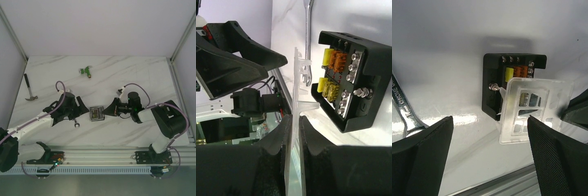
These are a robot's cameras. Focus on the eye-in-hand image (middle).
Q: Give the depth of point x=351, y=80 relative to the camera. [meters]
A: 0.152 meters.
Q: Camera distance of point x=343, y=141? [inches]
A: 8.7 inches.
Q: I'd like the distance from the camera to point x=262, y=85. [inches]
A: 26.1 inches.
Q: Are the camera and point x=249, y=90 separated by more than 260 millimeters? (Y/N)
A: Y.
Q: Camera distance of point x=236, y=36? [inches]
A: 10.3 inches.
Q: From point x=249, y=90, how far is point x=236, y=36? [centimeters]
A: 25.1 centimeters.
